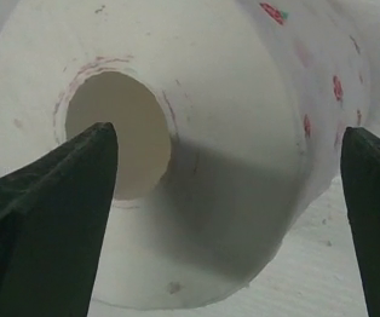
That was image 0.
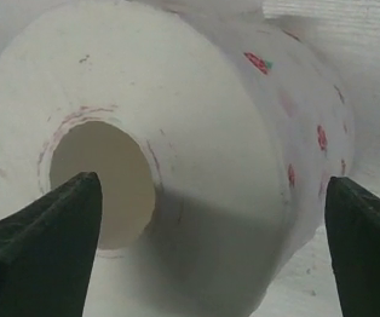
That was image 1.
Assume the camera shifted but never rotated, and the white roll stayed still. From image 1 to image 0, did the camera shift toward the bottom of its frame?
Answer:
Yes
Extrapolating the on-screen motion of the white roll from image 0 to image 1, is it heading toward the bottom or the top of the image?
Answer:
The bottom
